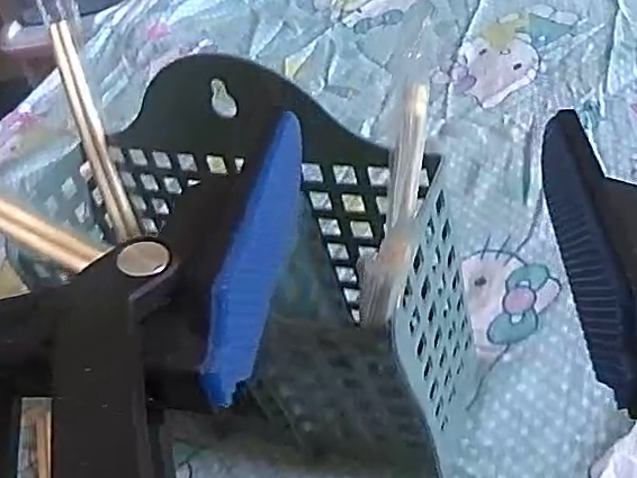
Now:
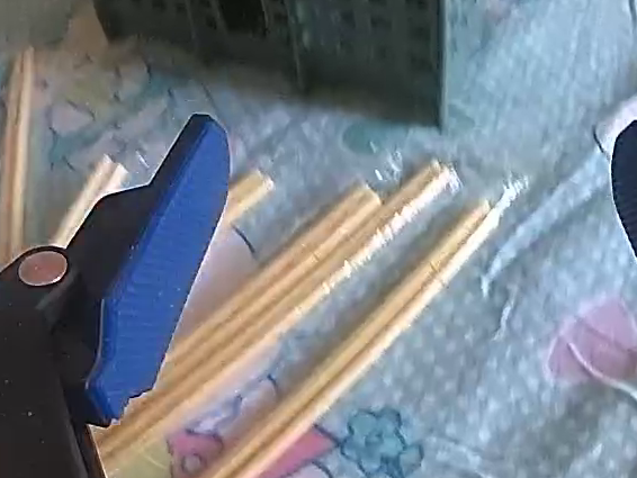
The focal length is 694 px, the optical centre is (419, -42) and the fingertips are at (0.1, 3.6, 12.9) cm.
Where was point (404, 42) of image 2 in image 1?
[398, 432]
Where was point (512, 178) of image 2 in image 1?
out of view
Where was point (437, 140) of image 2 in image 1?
out of view
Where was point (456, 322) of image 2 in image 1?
out of view
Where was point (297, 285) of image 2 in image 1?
out of view
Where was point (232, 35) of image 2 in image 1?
[238, 416]
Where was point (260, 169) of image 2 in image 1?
out of view
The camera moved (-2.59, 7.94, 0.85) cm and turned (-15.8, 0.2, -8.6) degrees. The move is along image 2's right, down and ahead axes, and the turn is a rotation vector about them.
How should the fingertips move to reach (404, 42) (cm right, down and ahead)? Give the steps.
Same point in image 1: (398, 432)
Lens distortion: too large to triangulate
Depth ~ 24.4 cm
Right of the camera = (x - centre x) * depth / focal length = (404 - 419) * 24.4 / 694 = -0.5 cm
Down from the camera = (y - centre y) * depth / focal length = (42 - (-42)) * 24.4 / 694 = 3.0 cm
From the fingertips = (right, down, depth) - fingertips = (-0.5, 3.0, 24.4) - (0.1, 3.6, 12.9) = (-0.6, -0.6, 11.5) cm
Would the fingertips close on that exact spot? no
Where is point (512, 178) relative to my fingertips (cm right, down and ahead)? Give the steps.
Same point in image 1: out of view, so can't triangulate
Depth ~ 23.5 cm
Right of the camera ~ 3.3 cm
Down from the camera ~ 7.8 cm
From the fingertips = (right, down, depth) - fingertips = (3.3, 7.8, 23.5) - (0.1, 3.6, 12.9) = (3.2, 4.2, 10.6) cm
Would the fingertips close on that exact spot? no
